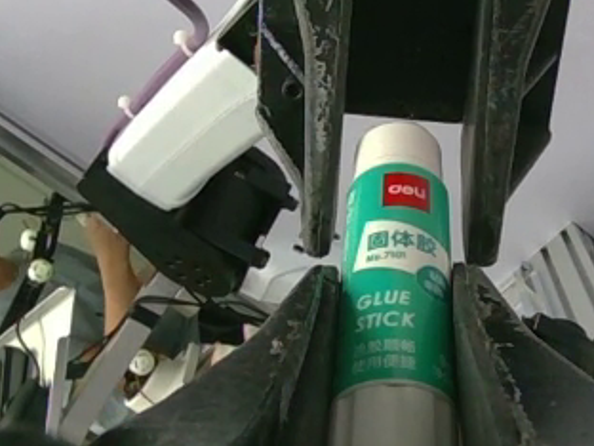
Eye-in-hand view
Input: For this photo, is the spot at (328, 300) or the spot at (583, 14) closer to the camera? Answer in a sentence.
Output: That would be the spot at (328, 300).
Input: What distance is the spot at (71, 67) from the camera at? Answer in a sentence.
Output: I'd say 81.9cm.
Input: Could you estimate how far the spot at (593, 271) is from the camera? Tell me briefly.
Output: 79.8cm, roughly.
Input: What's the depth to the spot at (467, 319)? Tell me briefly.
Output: Looks like 11.5cm.
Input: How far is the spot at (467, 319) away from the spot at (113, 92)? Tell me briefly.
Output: Around 75.6cm.
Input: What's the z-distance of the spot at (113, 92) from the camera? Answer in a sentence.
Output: The depth is 83.0cm.
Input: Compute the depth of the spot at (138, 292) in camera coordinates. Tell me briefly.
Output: Depth: 67.6cm.
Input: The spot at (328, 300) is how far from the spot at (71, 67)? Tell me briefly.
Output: Best guess: 74.2cm.
